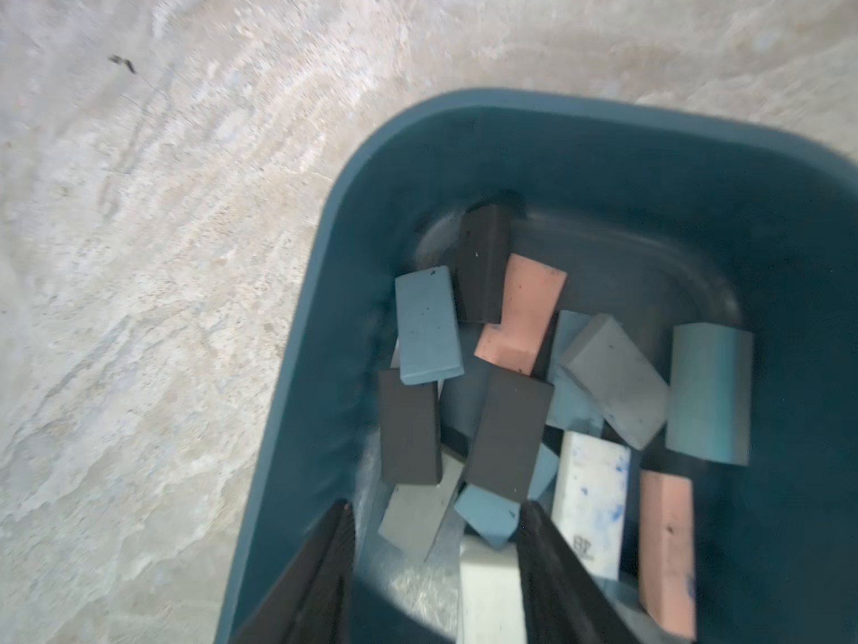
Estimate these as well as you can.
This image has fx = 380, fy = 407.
Please say if the storage box located at (829, 261) is on the left or right of the tool.
Right.
How much does the wrist need to advance for the fingertips to be even with the storage box located at (829, 261)?
3.7cm.
My camera shows the storage box located at (829, 261); should I move up or down in this frame to point straight at it?
Up.
